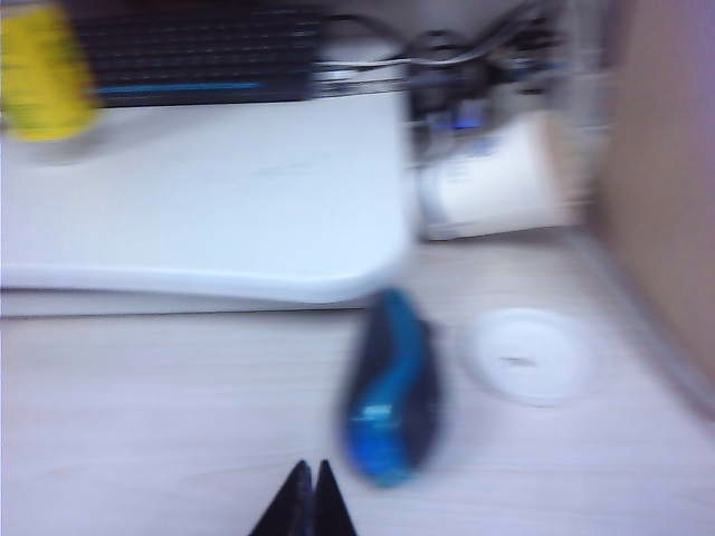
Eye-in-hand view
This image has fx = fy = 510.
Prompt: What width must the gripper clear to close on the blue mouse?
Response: 4.0 cm

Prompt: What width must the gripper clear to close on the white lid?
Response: 6.7 cm

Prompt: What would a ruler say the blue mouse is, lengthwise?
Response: 7.9 cm

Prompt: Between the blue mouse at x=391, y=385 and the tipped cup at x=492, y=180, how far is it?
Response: 16.0 cm

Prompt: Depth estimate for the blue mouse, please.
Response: 21.0 cm

